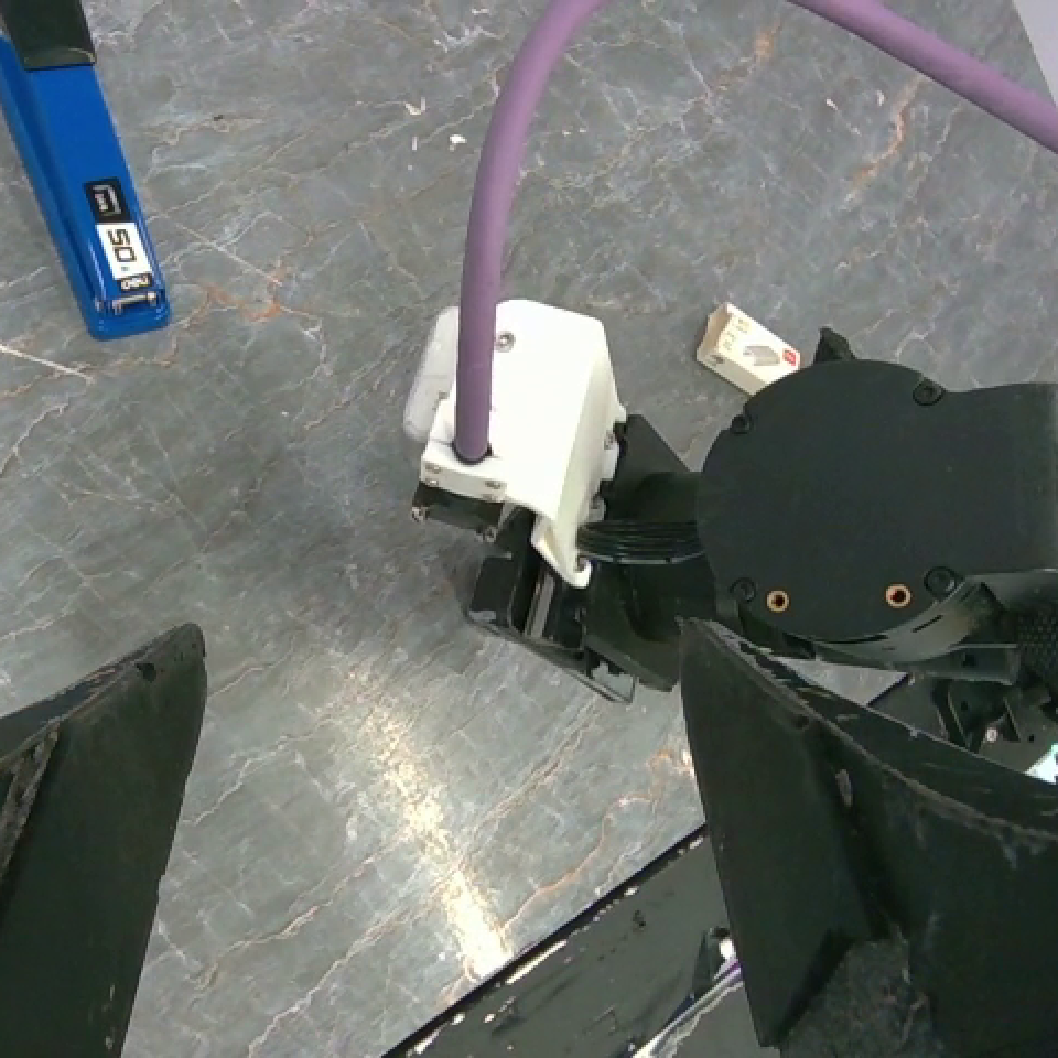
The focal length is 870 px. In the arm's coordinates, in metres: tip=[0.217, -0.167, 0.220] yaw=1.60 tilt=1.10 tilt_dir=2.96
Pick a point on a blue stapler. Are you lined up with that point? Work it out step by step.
Blue stapler: pixel (34, 42)
Going straight down, the gripper lands at: (242, 678)
Offset right in the image ~ -0.090 m
Offset up in the image ~ 0.214 m
Image right, in the arm's axes = (cos(yaw), sin(yaw)) = (cos(1.60), sin(1.60)) = (-0.029, 1.000)
Image up, in the arm's axes = (-sin(yaw), cos(yaw)) = (-1.000, -0.029)
Move = offset right * image right + offset up * image up = -0.090 * (-0.029, 1.000) + 0.214 * (-1.000, -0.029) = (-0.211, -0.096) m
Goal = tip + move = (0.217, -0.167) + (-0.211, -0.096) = (0.006, -0.263) m
Length of the move = sqrt((-0.211)**2 + (-0.096)**2) = 0.232 m
Lined up (within 0.02 m)? 0.232 >= 0.02, so no
